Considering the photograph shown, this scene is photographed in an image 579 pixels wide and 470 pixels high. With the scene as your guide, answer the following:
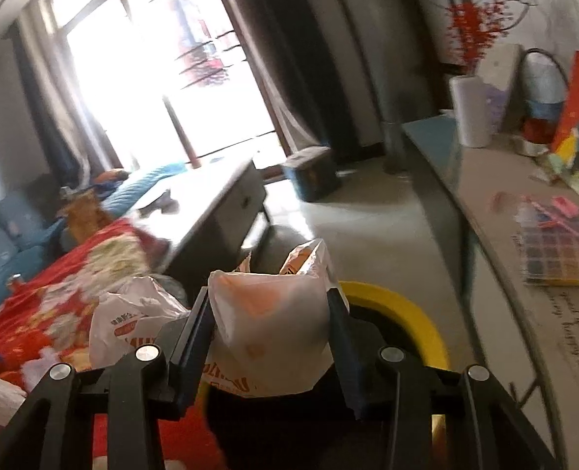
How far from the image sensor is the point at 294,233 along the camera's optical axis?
155.6cm

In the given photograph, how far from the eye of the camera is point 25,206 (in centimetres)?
206.6

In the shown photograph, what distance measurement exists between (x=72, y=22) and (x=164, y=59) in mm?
1155

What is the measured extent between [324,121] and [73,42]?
2.501 meters

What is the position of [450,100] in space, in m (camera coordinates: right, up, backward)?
(0.931, 0.752, -1.420)

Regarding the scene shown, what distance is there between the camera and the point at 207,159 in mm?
2451

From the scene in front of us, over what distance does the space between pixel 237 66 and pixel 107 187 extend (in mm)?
1395

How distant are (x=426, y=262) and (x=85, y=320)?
1.052 meters

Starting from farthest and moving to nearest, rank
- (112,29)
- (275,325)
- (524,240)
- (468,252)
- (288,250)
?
(112,29) > (288,250) > (468,252) > (524,240) > (275,325)

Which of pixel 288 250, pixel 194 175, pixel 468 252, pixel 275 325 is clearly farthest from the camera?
pixel 194 175

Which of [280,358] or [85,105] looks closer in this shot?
[280,358]

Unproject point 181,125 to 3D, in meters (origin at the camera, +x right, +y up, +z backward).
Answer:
(-0.877, 0.896, -2.249)

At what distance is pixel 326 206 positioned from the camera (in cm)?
166.9

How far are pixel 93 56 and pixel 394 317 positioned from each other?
9.937ft

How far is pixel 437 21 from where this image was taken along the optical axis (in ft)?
3.547

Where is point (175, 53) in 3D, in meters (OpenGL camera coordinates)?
(-0.896, 1.457, -1.971)

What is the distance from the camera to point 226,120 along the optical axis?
2.256 meters

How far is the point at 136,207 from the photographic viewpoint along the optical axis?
4.564 feet

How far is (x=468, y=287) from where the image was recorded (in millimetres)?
602

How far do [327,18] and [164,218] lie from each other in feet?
4.926

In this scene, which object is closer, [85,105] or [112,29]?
[112,29]

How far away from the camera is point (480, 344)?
54.9 cm

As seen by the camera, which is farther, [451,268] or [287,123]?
[287,123]
